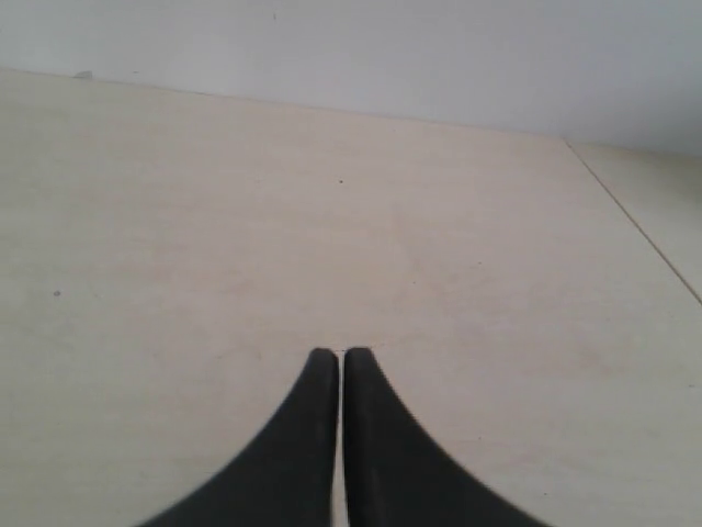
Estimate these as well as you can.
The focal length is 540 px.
depth reading for the surface at 153,355	32.9 cm
dist the surface at 206,301 to the surface at 150,176	17.7 cm
farther one between the surface at 206,301 and the surface at 159,365	the surface at 206,301
the surface at 698,88 distance to camera	69.1 cm
the surface at 588,312 distance from viewpoint	43.1 cm
